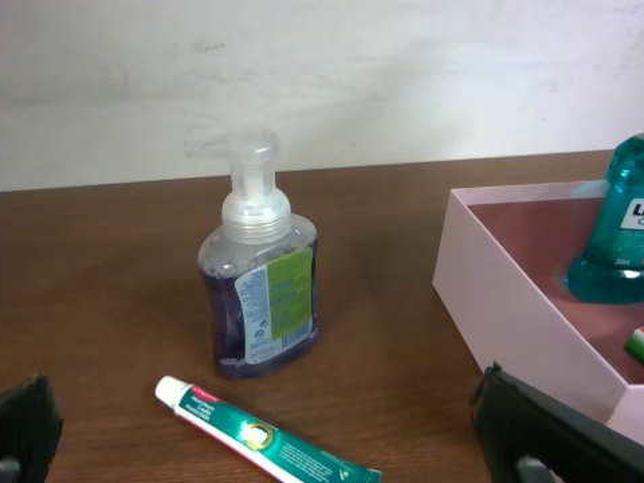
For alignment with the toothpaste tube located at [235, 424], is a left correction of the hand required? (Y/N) Y
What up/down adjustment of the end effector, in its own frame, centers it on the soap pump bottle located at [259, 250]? The TCP, moving up or down in the end effector's frame to center on the soap pump bottle located at [259, 250], needs to go 4.4 centimeters down.
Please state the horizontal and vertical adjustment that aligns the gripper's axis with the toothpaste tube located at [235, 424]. The alignment correction needed for the toothpaste tube located at [235, 424] in the gripper's frame is 2.1 centimeters left and 13.8 centimeters down.
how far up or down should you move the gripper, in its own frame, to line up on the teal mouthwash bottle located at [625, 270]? The up/down offset of the teal mouthwash bottle located at [625, 270] from the tool axis, in the end effector's frame, is 9.2 centimeters down.
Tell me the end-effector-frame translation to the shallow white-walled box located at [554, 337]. It's 14.3 centimeters right, 6.6 centimeters down and 10.3 centimeters forward in the gripper's frame.
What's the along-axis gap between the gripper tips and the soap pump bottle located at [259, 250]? Roughly 15.6 centimeters.
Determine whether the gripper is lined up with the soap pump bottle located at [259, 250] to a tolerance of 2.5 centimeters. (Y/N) N
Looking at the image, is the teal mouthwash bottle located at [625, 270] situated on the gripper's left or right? right
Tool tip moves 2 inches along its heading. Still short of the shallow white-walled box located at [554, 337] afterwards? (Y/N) Y
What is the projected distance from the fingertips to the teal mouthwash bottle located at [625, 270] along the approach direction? Close to 21.6 centimeters.
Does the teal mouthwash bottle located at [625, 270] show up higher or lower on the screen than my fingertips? In the camera image, the teal mouthwash bottle located at [625, 270] appears higher than the fingertips.
